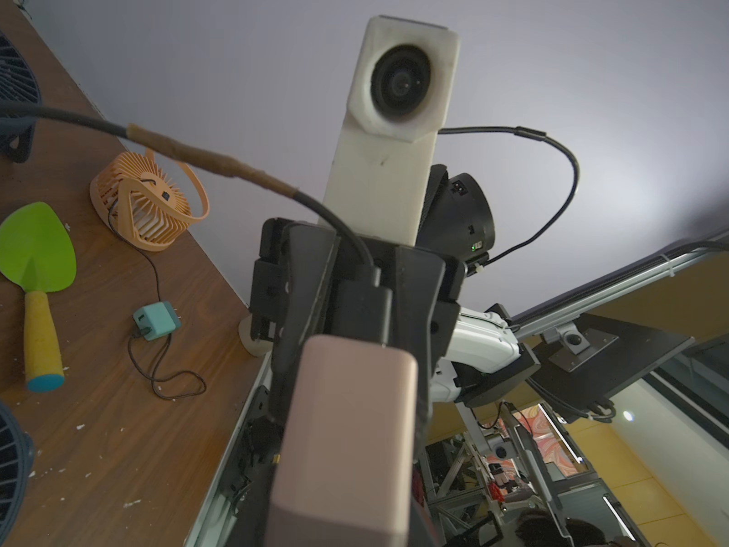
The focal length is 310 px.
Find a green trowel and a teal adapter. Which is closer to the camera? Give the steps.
Green trowel: pixel (33, 246), depth ~ 33.3 cm
Teal adapter: pixel (154, 322), depth ~ 40.3 cm
Comparison: 33.3 < 40.3
Closer: green trowel
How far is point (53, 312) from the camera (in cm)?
32.7
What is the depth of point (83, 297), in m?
0.364
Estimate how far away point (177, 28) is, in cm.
51.9
